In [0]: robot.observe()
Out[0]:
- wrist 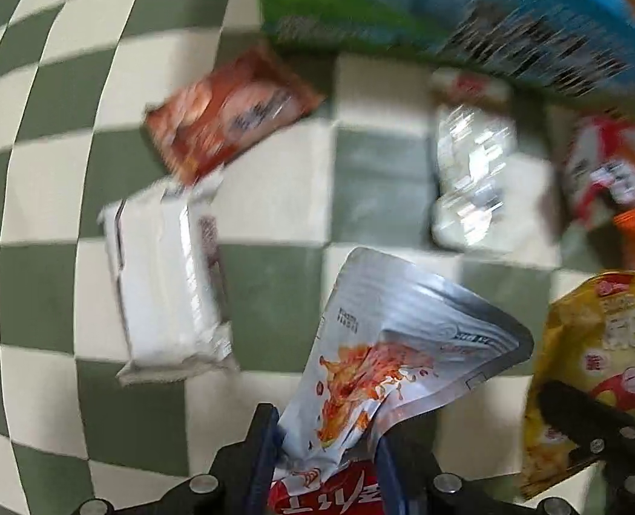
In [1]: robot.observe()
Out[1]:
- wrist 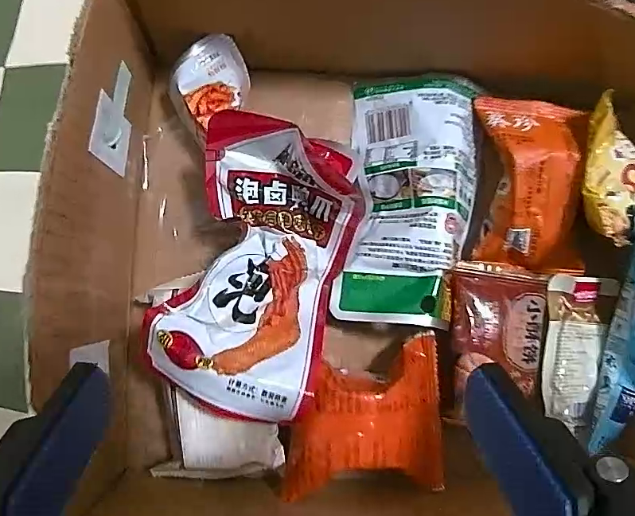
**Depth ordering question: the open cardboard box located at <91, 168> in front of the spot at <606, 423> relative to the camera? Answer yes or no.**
Yes

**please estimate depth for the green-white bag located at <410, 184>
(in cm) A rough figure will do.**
24

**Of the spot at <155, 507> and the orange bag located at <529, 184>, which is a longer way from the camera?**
orange bag located at <529, 184>

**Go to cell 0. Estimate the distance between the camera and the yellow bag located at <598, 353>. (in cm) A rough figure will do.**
13

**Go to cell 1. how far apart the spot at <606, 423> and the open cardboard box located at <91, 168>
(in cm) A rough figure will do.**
30

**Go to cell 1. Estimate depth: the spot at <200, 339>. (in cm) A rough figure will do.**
20

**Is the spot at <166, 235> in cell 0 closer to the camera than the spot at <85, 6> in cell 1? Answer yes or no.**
No

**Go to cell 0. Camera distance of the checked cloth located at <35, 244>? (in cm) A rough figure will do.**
20

